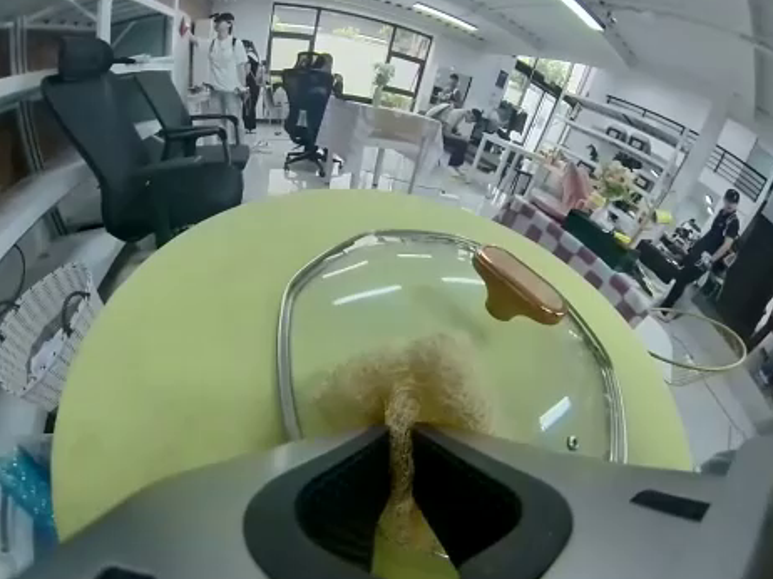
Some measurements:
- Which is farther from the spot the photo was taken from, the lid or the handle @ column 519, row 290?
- the lid
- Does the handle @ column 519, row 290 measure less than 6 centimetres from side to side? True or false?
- true
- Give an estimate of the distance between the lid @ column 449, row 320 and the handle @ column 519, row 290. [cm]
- 7.6 centimetres
